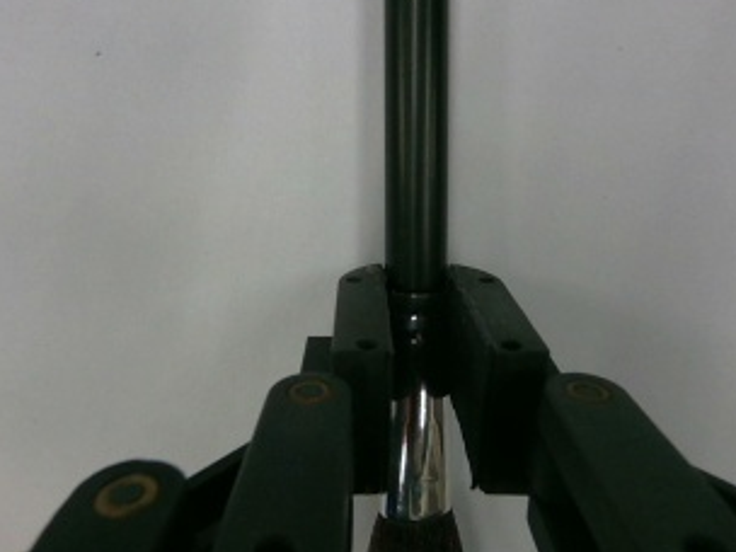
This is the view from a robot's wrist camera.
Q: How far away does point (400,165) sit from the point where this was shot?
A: It's roughly 0.086 meters from the lens.
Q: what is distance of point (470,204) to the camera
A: Maybe 0.110 meters.
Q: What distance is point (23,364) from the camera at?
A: The depth is 0.118 meters.
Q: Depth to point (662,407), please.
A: The depth is 0.115 meters.
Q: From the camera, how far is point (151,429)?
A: Somewhere near 0.119 meters.
